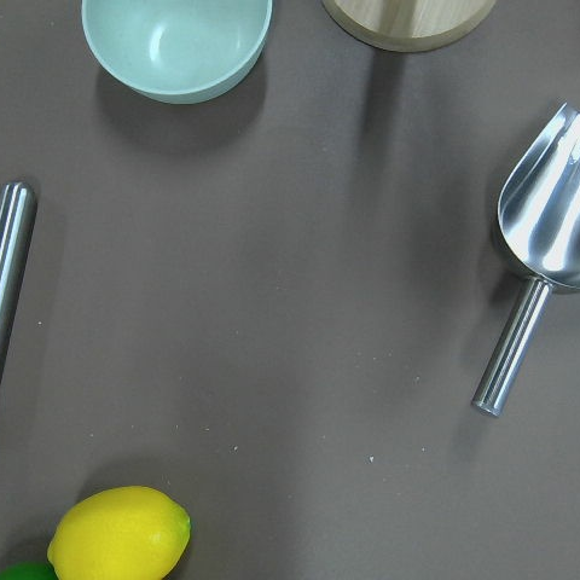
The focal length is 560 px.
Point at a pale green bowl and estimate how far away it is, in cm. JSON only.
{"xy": [181, 51], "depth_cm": 43.8}
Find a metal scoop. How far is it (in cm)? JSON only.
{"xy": [574, 198], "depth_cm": 39.2}
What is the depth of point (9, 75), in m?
0.450
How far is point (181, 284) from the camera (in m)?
0.420
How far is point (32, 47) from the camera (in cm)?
45.3
